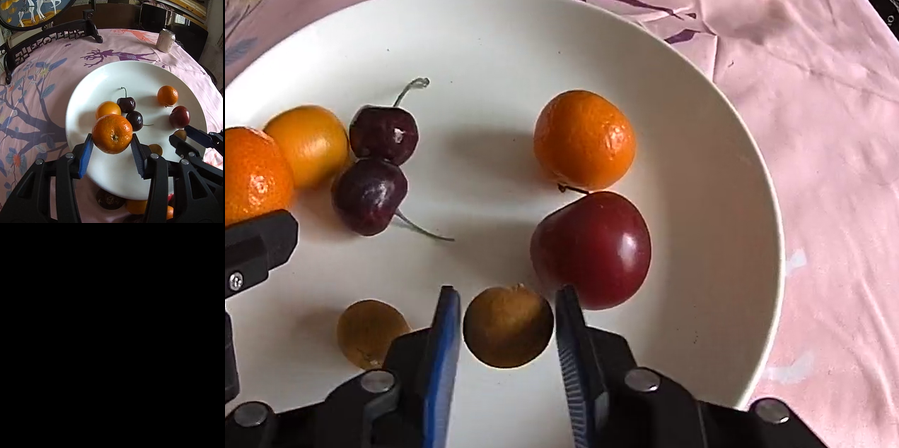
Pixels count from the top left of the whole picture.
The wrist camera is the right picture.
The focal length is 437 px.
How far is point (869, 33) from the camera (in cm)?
27.2
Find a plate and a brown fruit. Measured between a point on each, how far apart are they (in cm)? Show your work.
Plate: pixel (729, 364), depth ~ 11.9 cm
Brown fruit: pixel (507, 326), depth ~ 10.7 cm
Offset across the image ~ 7.4 cm
Depth offset = 11.9 - 10.7 = 1.2 cm
Straight-line distance = sqrt(offset across the image**2 + depth offset**2) = sqrt(7.4**2 + 1.2**2) = 7.5 cm
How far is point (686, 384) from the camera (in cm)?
12.3
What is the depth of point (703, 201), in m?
0.17
